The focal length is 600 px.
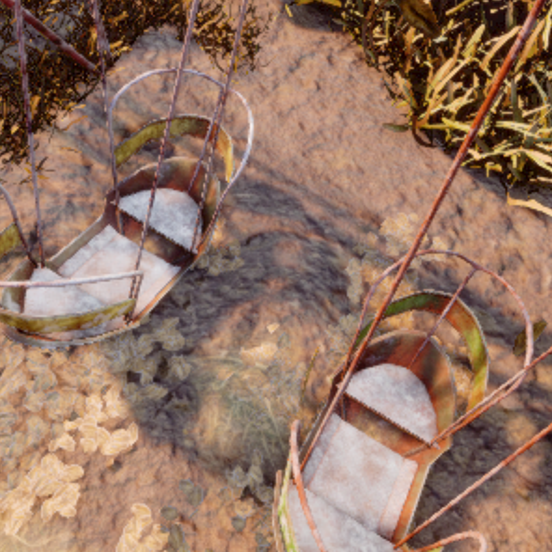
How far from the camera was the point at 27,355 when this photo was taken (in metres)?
4.86

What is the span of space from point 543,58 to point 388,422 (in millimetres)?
5272

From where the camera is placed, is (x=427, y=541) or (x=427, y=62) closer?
(x=427, y=541)

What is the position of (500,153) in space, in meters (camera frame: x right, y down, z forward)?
(2.56, -1.39, 6.53)

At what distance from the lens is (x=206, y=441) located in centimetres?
469

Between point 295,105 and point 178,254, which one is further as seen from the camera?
point 295,105

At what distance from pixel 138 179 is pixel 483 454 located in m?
3.88

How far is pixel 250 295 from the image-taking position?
5510mm

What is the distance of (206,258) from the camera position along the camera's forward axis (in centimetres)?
581

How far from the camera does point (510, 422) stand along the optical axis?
17.5 feet

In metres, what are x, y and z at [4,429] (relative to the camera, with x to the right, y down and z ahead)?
(-1.96, 1.10, 4.57)

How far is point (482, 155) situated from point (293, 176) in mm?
2024

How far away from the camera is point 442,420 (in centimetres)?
473

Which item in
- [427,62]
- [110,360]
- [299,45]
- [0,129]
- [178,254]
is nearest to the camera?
[110,360]

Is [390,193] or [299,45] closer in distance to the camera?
[390,193]

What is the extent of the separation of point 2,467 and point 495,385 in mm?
4137

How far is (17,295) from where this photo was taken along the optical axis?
15.0ft

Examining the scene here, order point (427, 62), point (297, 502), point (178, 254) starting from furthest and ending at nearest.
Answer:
point (427, 62) > point (178, 254) > point (297, 502)

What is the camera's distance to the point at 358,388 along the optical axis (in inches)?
188

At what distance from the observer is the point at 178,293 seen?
5596 millimetres

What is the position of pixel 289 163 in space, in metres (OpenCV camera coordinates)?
(0.16, -1.24, 6.41)

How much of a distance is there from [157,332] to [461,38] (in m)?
4.79

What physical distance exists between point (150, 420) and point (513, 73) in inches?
224
